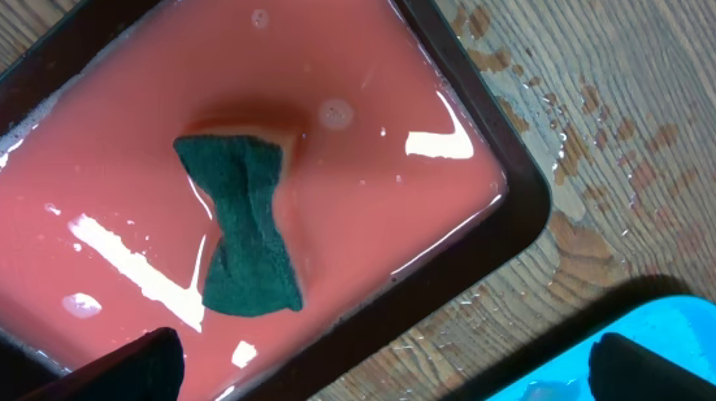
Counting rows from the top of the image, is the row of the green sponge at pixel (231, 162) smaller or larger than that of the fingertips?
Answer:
smaller
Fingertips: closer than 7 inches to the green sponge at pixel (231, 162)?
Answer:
yes
